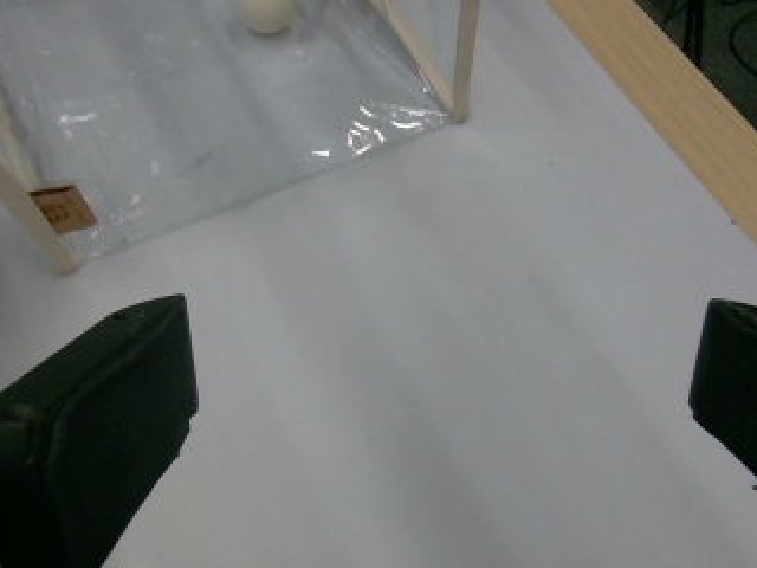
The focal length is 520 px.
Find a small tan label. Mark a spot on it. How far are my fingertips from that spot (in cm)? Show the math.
Where the fingertips would meet: at (439, 313), depth ≈ 11.2 cm
Small tan label: at (62, 211), depth ≈ 23.0 cm
Forward = object depth − fingertip depth = 23.0 − 11.2 = 11.8 cm
Right of the fingertips ≈ -16.0 cm
Down from the fingertips ≈ -3.9 cm
Distance = √(forward² + right² + down²) = √(11.8² + (-16.0)² + (-3.9)²) = 20.3 cm
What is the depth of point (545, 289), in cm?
28.8
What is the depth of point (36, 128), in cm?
29.7
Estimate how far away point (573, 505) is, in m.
0.244
